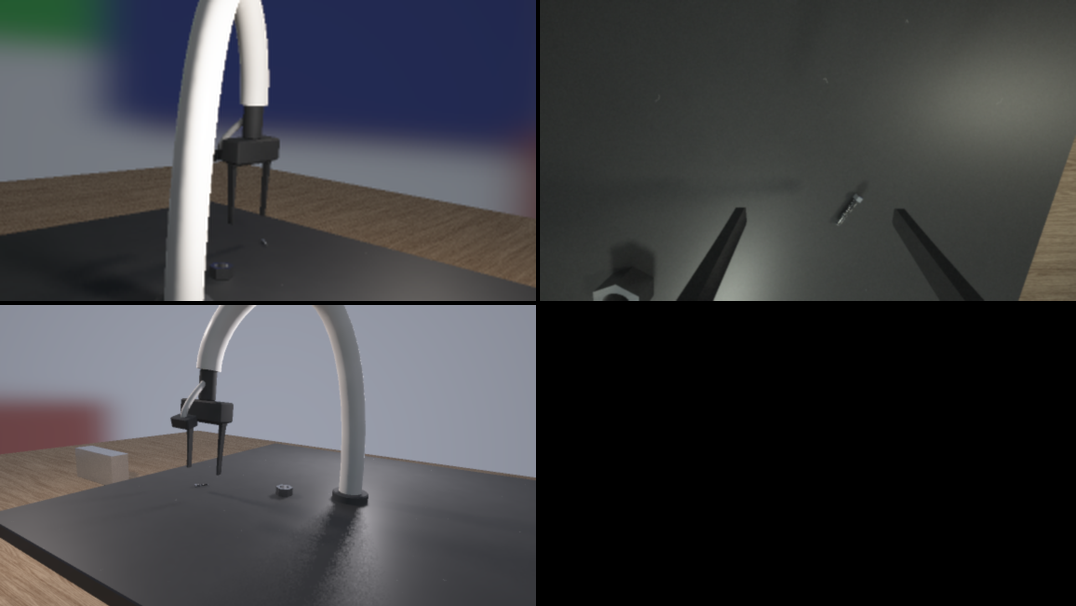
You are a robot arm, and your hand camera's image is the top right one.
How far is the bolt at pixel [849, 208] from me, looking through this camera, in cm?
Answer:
18.8 centimeters
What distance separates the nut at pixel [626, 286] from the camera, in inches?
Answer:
7.3 inches
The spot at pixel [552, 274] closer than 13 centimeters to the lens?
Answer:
no
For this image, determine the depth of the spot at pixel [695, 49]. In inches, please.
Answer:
6.1 inches
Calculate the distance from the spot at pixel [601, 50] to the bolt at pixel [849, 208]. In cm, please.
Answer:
23.0 centimeters
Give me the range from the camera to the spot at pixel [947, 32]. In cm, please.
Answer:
15.9 centimeters
